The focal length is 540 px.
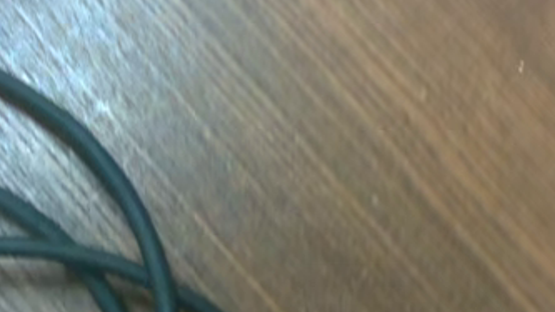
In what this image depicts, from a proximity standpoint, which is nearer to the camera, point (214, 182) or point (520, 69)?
point (214, 182)

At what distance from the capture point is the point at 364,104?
0.442ft

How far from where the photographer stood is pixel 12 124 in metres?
0.116

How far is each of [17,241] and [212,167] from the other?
0.138 feet

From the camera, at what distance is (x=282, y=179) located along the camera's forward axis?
124 millimetres

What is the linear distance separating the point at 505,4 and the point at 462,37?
0.020 m

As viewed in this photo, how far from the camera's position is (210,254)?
115mm

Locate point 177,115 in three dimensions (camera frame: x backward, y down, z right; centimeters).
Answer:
(-12.4, -0.9, -2.2)

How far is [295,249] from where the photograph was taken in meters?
0.119

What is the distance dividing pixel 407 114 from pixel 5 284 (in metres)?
0.098

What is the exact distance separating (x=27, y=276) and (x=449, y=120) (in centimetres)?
10.4

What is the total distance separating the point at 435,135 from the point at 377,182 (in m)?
0.021

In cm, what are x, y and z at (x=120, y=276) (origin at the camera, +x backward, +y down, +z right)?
(-10.8, 2.4, -3.2)

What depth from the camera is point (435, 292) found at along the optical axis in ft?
0.398

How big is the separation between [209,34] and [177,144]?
0.029 meters

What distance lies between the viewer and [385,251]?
12.3 centimetres

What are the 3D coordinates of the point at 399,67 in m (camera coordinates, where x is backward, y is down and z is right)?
(-0.141, -0.022, 0.031)

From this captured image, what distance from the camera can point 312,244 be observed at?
12.0cm

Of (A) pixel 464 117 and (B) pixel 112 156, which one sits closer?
(B) pixel 112 156

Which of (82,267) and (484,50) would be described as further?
(484,50)

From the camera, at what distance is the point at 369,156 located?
13.0cm
